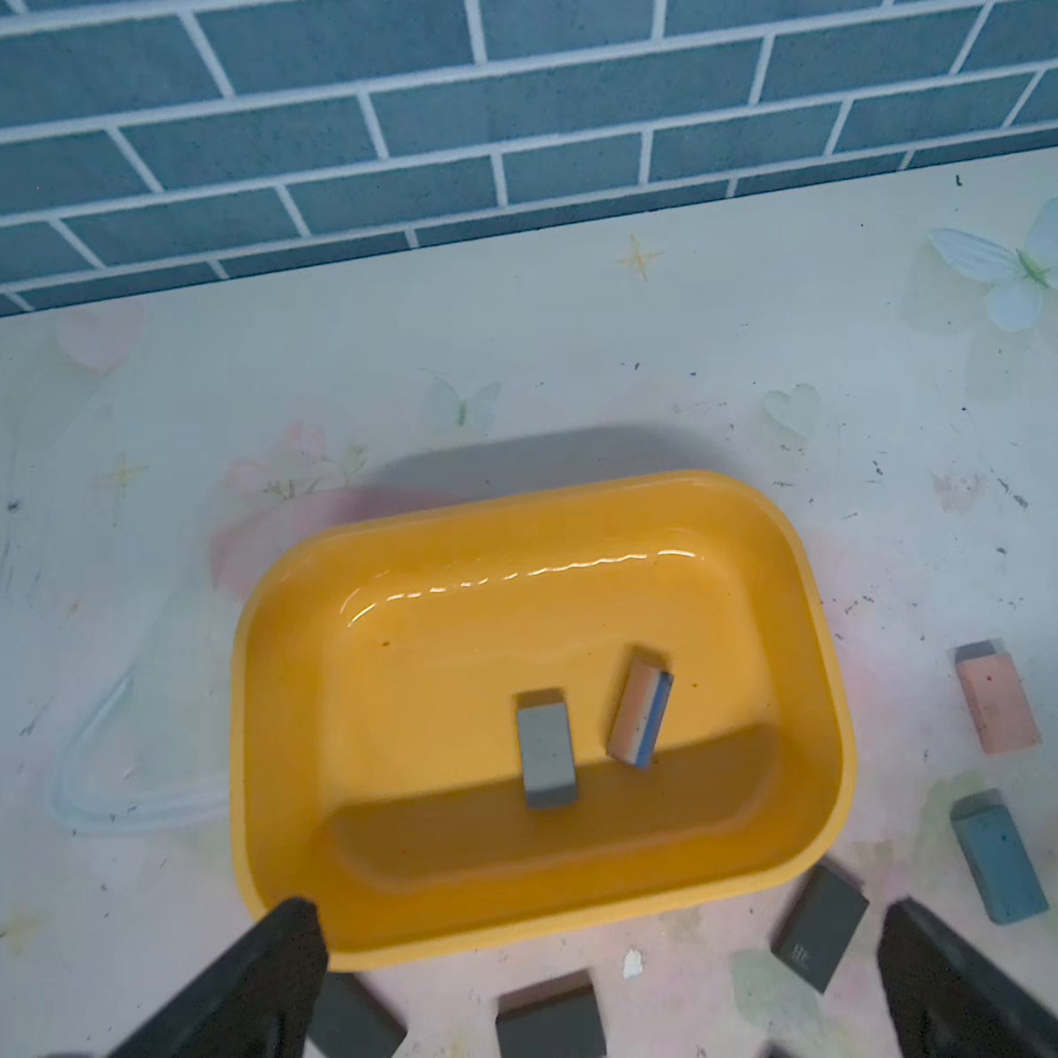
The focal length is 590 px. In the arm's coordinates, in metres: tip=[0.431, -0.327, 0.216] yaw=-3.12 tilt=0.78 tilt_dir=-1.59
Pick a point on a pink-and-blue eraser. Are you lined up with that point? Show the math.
Pink-and-blue eraser: at (641, 709)
Where the gripper would land, going straight down: (593, 804)
Error right in the picture ~ 0.023 m
Error up in the picture ~ 0.040 m
Picture right, in the arm's axes = (cos(yaw), sin(yaw)) = (cos(-3.12), sin(-3.12)) = (-1.000, -0.022)
Picture up, in the arm's axes = (-sin(yaw), cos(yaw)) = (0.022, -1.000)
Move = error right * picture right + error up * picture up = 0.023 * (-1.000, -0.022) + 0.040 * (0.022, -1.000) = (-0.022, -0.041) m
Target = tip + move = (0.431, -0.327) + (-0.022, -0.041) = (0.409, -0.368) m
Length of the move = sqrt((-0.022)**2 + (-0.041)**2) = 0.047 m
Lined up (within 0.02 m)? 0.047 >= 0.02, so no
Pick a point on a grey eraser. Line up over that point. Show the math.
Grey eraser: at (546, 747)
Where the gripper would land, going straight down: (593, 804)
Error right in the picture ~ -0.021 m
Error up in the picture ~ 0.024 m
Picture right, in the arm's axes = (cos(yaw), sin(yaw)) = (cos(-3.12), sin(-3.12)) = (-1.000, -0.022)
Picture up, in the arm's axes = (-sin(yaw), cos(yaw)) = (0.022, -1.000)
Move = error right * picture right + error up * picture up = -0.021 * (-1.000, -0.022) + 0.024 * (0.022, -1.000) = (0.022, -0.024) m
Target = tip + move = (0.431, -0.327) + (0.022, -0.024) = (0.453, -0.351) m
Length of the move = sqrt(0.022**2 + (-0.024)**2) = 0.033 m
Lined up before moving (within 0.02 m)? 0.033 >= 0.02, so no
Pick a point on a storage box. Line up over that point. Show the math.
Storage box: at (437, 642)
Where the gripper would land, going straight down: (593, 804)
Error right in the picture ~ -0.078 m
Error up in the picture ~ 0.072 m
Picture right, in the arm's axes = (cos(yaw), sin(yaw)) = (cos(-3.12), sin(-3.12)) = (-1.000, -0.022)
Picture up, in the arm's axes = (-sin(yaw), cos(yaw)) = (0.022, -1.000)
Move = error right * picture right + error up * picture up = -0.078 * (-1.000, -0.022) + 0.072 * (0.022, -1.000) = (0.080, -0.070) m
Target = tip + move = (0.431, -0.327) + (0.080, -0.070) = (0.511, -0.397) m
Length of the move = sqrt(0.080**2 + (-0.070)**2) = 0.106 m
Lined up before moving (within 0.02 m)? 0.106 >= 0.02, so no
